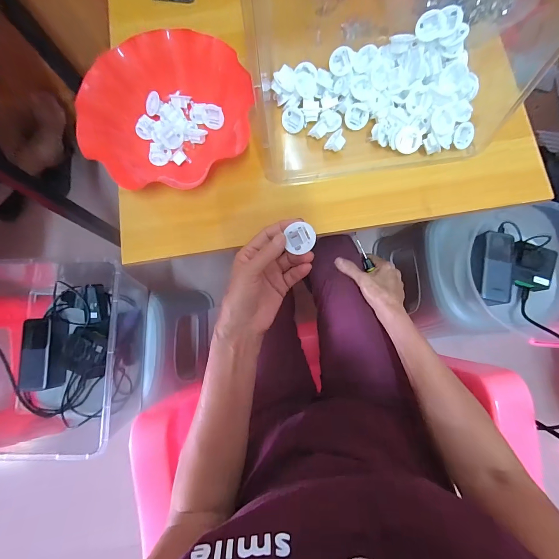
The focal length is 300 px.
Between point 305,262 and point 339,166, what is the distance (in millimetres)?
194

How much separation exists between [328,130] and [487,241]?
36.8 centimetres

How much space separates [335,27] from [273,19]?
96 millimetres

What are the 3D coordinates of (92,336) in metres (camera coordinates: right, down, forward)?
(-0.357, 0.109, 0.577)

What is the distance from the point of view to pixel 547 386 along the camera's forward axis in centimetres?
82.7

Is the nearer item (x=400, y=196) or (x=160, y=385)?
(x=400, y=196)

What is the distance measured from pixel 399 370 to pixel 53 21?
3.614 feet

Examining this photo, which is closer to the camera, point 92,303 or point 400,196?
point 400,196

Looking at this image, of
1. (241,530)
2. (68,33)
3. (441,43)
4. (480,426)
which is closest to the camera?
(241,530)

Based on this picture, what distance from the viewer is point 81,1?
748mm

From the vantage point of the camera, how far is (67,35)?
30.48 inches

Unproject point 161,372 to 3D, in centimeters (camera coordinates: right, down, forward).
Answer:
(-24.3, 19.1, 62.0)

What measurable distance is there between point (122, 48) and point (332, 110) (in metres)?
0.29

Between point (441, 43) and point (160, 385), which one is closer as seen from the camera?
point (441, 43)

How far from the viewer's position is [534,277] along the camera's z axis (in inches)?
21.96

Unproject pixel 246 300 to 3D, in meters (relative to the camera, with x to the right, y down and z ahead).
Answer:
(-0.033, 0.021, 0.305)

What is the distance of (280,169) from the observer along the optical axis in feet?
1.44

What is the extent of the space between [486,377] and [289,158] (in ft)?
1.29

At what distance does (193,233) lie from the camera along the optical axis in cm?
42.8

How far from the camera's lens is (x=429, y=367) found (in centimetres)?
37.3

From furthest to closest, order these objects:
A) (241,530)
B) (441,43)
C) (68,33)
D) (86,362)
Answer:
(68,33) > (86,362) > (441,43) > (241,530)

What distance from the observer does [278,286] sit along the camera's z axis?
34.5cm

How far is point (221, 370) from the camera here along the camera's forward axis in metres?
0.31
